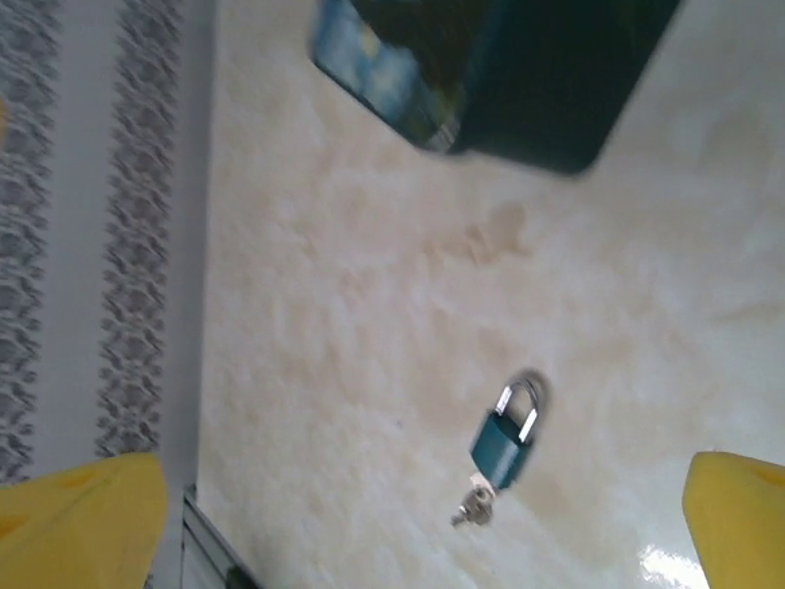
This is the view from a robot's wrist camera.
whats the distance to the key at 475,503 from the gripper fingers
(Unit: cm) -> 17.3 centimeters in a straight line.
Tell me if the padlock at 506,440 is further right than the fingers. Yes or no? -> Yes.
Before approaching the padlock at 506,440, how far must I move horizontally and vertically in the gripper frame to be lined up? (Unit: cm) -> Shift 3.5 centimeters to the right and 8.6 centimeters down.
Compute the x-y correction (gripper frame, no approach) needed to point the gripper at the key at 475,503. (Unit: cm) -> The alignment correction needed for the key at 475,503 in the gripper's frame is 2.5 centimeters to the right and 13.1 centimeters down.
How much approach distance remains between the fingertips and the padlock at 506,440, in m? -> 0.103 meters.
